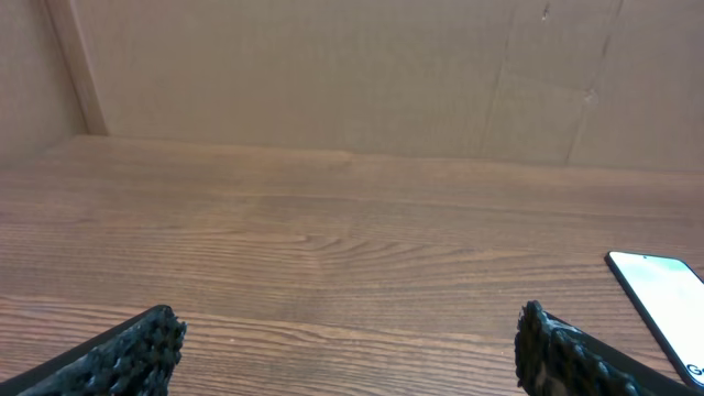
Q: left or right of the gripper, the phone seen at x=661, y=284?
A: Looks like right.
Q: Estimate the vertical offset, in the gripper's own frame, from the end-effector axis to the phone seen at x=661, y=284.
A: Go 15.2 cm down.
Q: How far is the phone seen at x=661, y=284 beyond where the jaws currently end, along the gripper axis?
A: 20.0 cm more.
